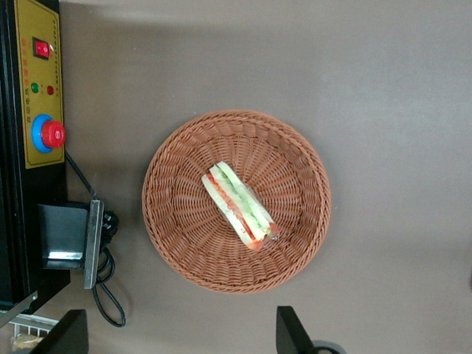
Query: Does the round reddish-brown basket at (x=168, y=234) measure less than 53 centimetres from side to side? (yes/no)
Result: yes
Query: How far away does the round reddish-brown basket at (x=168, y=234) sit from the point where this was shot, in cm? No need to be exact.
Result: 55 centimetres
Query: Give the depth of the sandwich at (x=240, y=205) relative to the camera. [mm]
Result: 465 millimetres
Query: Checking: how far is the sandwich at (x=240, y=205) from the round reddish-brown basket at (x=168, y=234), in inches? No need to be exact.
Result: 6 inches
